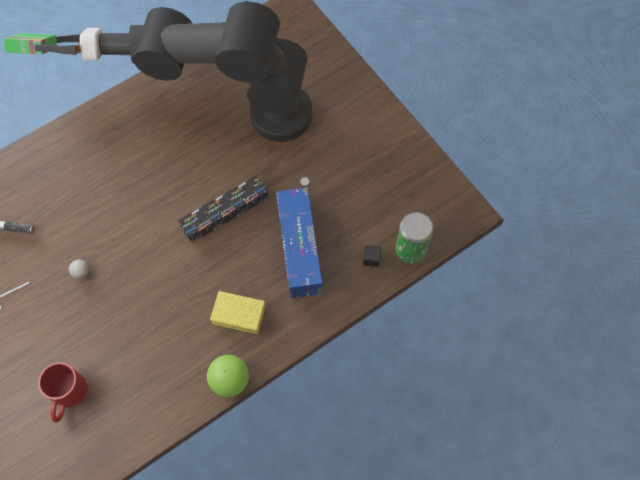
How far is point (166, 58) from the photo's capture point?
166.6 cm

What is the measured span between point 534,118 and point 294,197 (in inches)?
50.87

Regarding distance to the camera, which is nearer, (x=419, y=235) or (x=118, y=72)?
(x=419, y=235)

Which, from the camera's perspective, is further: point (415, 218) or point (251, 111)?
point (251, 111)

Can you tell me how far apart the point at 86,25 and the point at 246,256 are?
153.9cm

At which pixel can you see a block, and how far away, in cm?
(372,256), 161.5 cm

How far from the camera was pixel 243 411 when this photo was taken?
2246mm

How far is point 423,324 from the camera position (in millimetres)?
2343

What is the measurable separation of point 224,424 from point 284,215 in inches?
34.15

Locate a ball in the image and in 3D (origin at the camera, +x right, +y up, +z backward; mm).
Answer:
(78, 269), at (-495, -60, -1605)

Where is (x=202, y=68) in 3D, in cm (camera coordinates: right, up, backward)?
(-27.6, 40.3, -184.1)

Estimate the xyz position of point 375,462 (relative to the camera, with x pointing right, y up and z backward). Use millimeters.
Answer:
(155, -622, -2188)

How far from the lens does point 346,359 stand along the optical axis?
2.30 m

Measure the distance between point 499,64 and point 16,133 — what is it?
1655 mm

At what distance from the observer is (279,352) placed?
1.57 meters

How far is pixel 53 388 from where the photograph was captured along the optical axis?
1.54 metres

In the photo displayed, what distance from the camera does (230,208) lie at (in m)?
1.66

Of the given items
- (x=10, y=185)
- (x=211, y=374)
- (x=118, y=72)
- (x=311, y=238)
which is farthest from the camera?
(x=118, y=72)

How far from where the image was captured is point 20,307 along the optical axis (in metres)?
1.61
